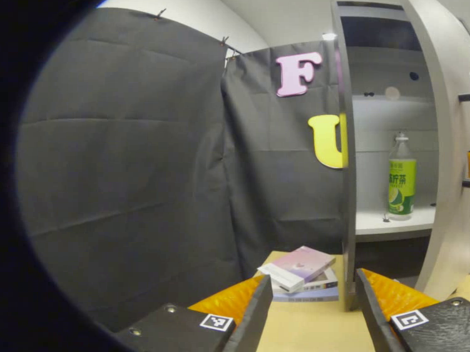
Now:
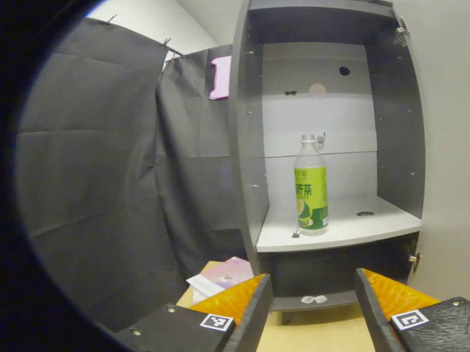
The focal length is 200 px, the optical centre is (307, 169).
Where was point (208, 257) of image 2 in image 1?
[269, 248]
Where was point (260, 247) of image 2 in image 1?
[357, 230]
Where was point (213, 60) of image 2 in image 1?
[277, 59]
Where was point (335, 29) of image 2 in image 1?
[406, 37]
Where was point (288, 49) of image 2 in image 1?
[363, 53]
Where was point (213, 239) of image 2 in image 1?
[278, 230]
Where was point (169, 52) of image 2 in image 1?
[229, 49]
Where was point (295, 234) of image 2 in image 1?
[385, 219]
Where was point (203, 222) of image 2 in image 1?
[270, 213]
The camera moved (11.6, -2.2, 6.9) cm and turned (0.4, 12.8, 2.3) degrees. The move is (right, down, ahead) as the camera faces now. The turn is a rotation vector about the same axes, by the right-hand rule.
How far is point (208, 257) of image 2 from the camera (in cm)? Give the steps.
Match in image 1: (269, 248)
Lens distortion: too large to triangulate
Estimated depth ≈ 86.4 cm
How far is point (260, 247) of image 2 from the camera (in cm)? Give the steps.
Match in image 1: (357, 230)
Lens distortion: too large to triangulate
Estimated depth ≈ 34.6 cm
